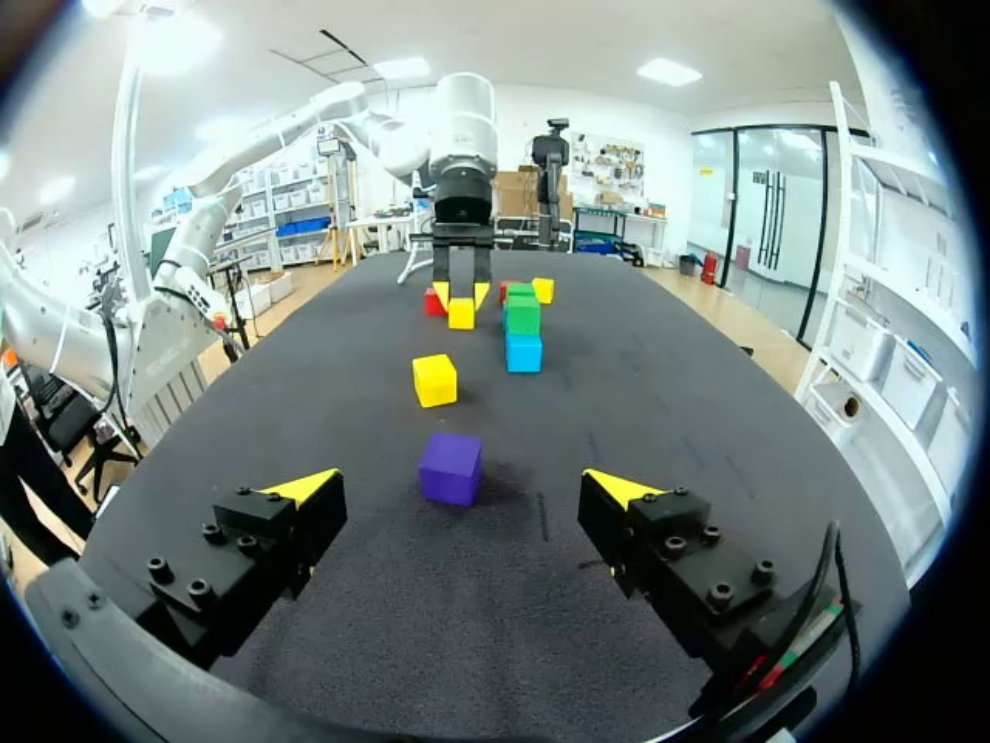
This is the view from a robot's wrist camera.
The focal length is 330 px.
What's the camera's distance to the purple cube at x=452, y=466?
16.9 centimeters.
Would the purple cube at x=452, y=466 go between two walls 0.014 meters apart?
Nope.
